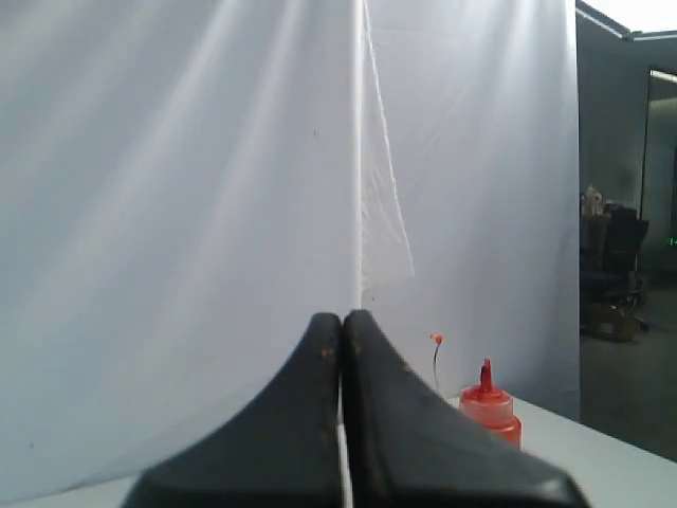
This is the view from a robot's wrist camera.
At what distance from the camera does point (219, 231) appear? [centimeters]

70.3cm

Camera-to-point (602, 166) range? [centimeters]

282.9cm

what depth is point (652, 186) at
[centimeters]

296.1cm

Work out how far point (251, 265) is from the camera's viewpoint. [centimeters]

73.2cm

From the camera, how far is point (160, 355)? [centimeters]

69.0cm

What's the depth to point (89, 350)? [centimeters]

64.4cm

